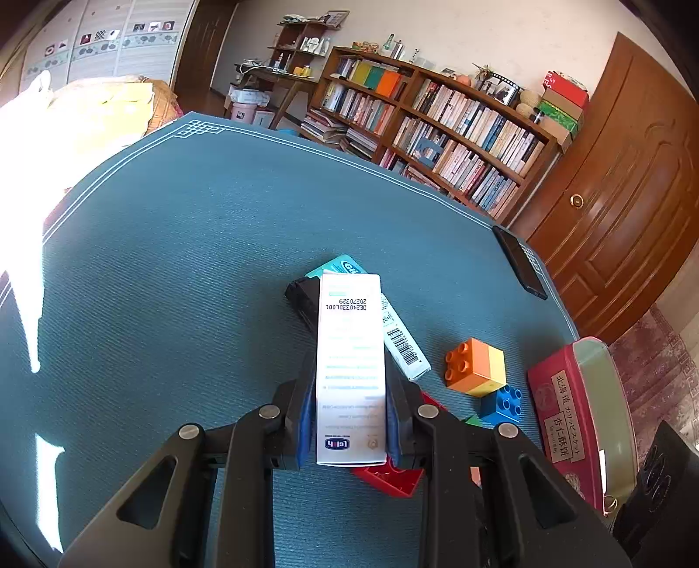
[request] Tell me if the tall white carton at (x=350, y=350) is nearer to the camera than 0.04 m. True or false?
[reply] false
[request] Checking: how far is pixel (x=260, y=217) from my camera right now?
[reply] about 0.230 m
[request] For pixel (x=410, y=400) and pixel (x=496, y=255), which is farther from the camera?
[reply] pixel (x=496, y=255)
